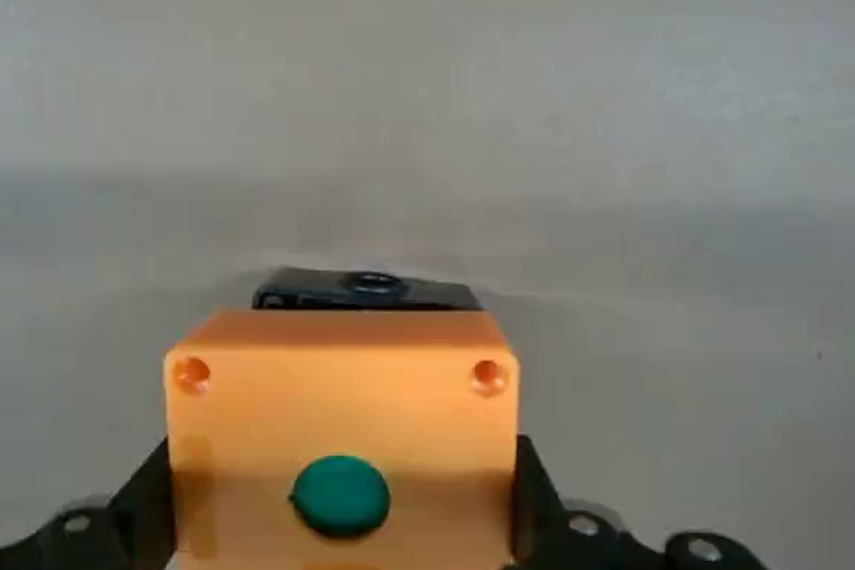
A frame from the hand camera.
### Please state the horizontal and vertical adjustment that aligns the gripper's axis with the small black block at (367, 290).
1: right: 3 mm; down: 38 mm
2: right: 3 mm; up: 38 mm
2: right: 3 mm; up: 38 mm

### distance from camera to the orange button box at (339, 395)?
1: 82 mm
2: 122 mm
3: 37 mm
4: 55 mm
2: 122 mm

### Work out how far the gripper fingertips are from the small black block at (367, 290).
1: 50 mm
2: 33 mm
1: 50 mm

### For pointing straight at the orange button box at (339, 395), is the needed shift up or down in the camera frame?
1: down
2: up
2: up

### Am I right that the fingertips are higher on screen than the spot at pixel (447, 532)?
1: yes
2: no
1: yes

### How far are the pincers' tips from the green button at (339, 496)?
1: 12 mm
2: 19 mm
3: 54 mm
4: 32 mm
4: 32 mm

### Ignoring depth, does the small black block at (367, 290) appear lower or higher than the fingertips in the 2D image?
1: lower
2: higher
2: higher

